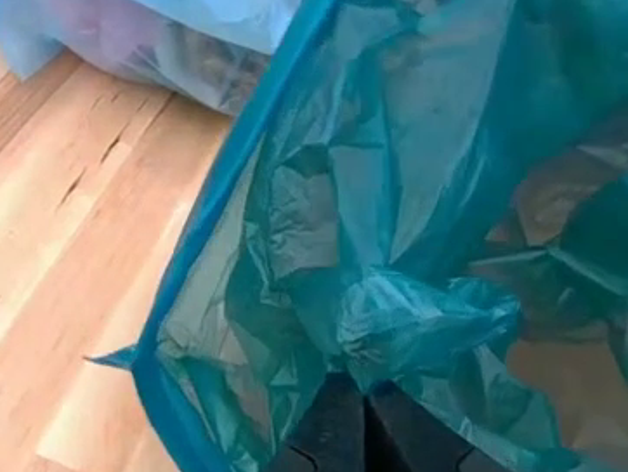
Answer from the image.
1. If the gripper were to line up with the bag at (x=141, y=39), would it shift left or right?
left
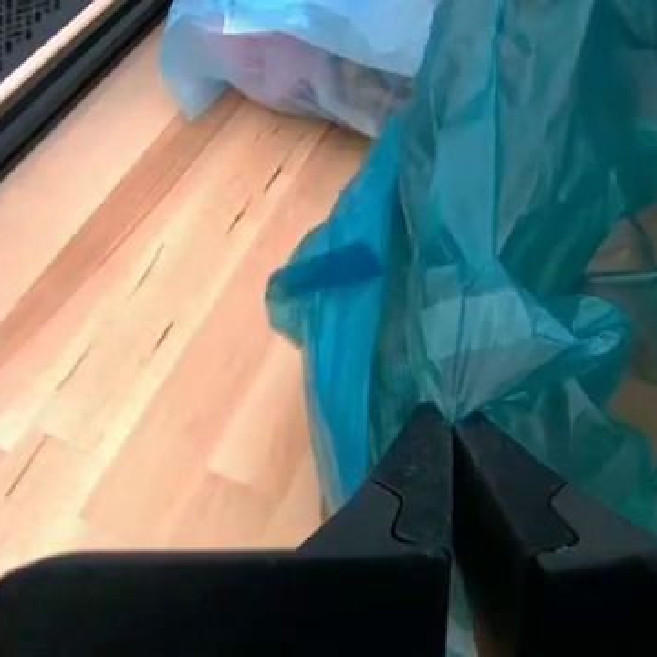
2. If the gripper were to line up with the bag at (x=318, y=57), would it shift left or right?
left
